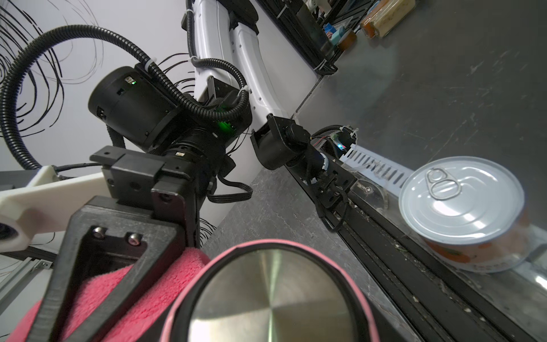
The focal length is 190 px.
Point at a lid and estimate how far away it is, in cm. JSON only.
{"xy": [462, 196], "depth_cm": 15.7}
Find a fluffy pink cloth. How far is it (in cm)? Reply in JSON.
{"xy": [162, 293], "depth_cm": 10.6}
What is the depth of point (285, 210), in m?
0.435
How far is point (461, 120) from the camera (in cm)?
24.5
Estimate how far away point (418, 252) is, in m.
0.213
